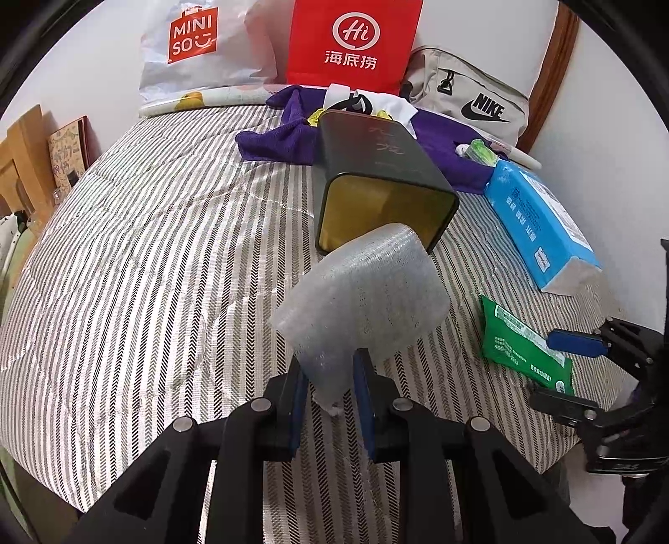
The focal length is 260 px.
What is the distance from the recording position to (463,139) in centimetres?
36.1

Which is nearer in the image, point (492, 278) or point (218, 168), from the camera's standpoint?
point (492, 278)

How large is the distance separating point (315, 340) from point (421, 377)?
0.228 ft

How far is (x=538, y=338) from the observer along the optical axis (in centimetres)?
15.7

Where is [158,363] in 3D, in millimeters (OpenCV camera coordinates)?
(-90, 39, 109)

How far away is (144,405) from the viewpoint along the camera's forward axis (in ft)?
0.312

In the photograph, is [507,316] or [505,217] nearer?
[507,316]

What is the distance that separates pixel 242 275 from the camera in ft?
0.484

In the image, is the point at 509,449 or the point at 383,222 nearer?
the point at 509,449

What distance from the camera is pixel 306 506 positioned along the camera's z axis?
0.279 feet

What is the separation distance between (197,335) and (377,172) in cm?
12.7

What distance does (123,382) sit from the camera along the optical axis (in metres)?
0.098

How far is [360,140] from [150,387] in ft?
0.614

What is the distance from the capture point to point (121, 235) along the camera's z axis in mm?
149

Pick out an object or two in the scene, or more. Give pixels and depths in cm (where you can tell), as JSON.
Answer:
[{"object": "red bag", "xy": [351, 42]}, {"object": "Nike bag", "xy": [473, 104], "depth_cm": 36.9}, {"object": "dark box", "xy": [376, 167], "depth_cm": 12.3}, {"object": "white Miniso bag", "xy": [200, 46]}]

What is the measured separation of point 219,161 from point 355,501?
0.948 feet

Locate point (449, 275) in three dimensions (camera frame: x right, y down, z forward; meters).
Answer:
(0.089, -0.011, 0.177)

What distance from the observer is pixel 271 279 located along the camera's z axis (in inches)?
5.87
